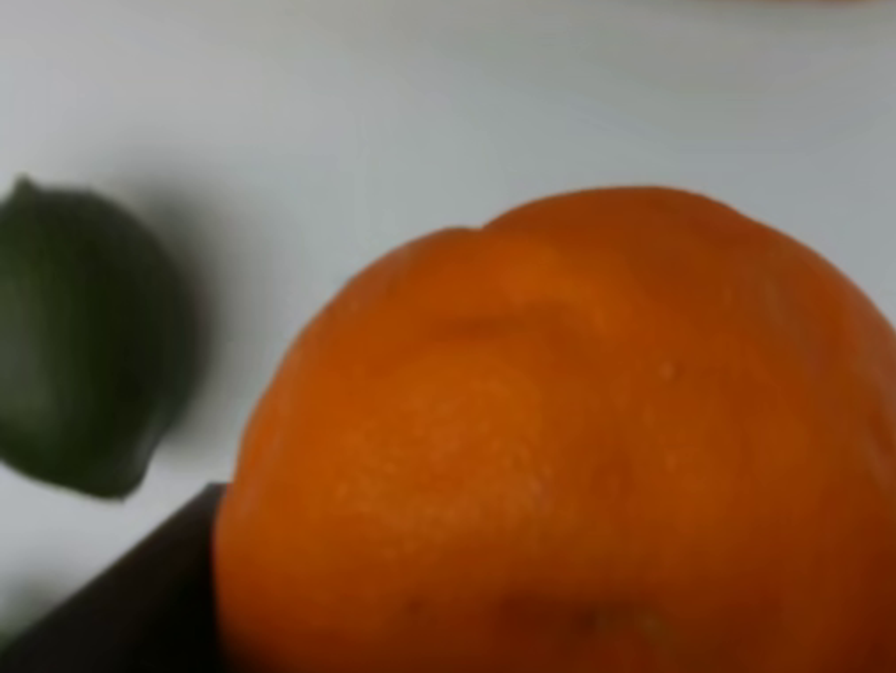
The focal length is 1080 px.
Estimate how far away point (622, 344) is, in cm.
8.9
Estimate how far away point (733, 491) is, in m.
0.084
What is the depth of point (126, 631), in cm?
8.7
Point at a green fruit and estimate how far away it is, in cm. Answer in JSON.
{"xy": [96, 305], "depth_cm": 26.2}
